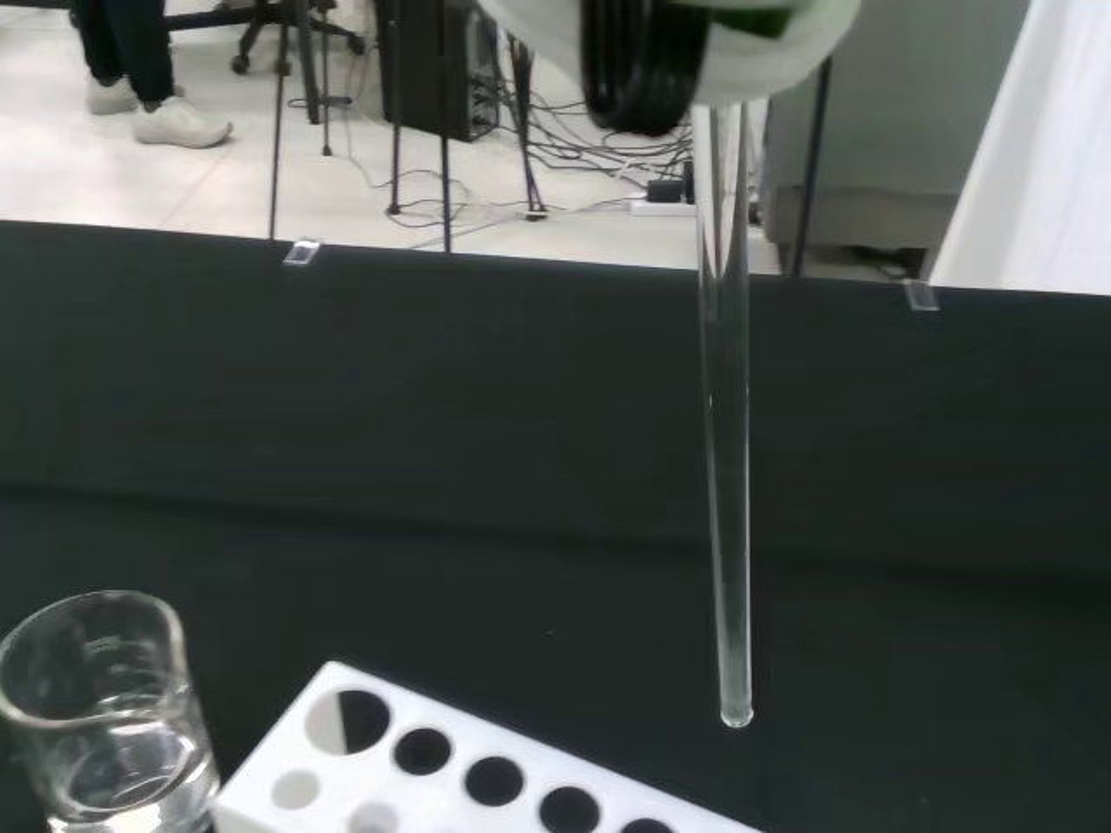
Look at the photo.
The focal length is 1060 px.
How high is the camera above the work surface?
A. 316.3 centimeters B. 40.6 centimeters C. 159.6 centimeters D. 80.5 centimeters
B.
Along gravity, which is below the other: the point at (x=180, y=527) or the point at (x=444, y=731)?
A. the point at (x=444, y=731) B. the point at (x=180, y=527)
B.
